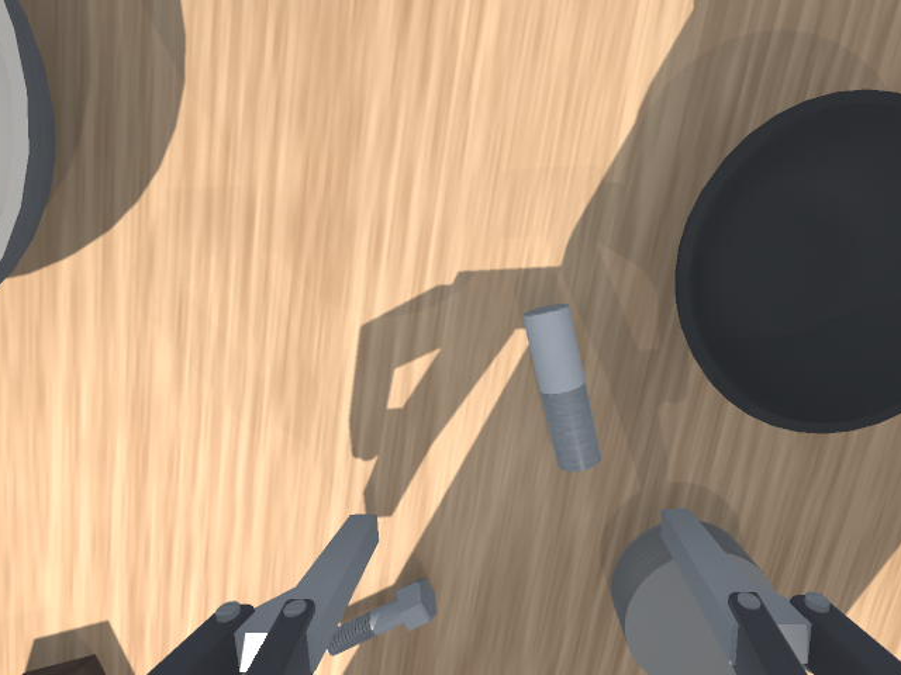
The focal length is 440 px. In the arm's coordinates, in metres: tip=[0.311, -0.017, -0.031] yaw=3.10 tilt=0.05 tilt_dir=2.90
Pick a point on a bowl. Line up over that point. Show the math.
Bowl: at (842, 262)
Where the gripper would land: (517, 509)
Error right in the image ~ 0.102 m
Error up in the image ~ 0.081 m
Image right, in the arm's axes = (cos(yaw), sin(yaw)) = (cos(3.10), sin(3.10)) = (-0.999, 0.042)
Image up, in the arm's axes = (-sin(yaw), cos(yaw)) = (-0.042, -0.999)
Move = error right * image right + error up * image up = 0.102 * (-0.999, 0.042) + 0.081 * (-0.042, -0.999) = (-0.105, -0.077) m
Goal = tip + move = (0.311, -0.017) + (-0.105, -0.077) = (0.206, -0.094) m
Distance to move = sqrt((-0.105)**2 + (-0.077)**2) = 0.130 m
Lined up already (within 0.02 m)? 0.130 >= 0.02, so no
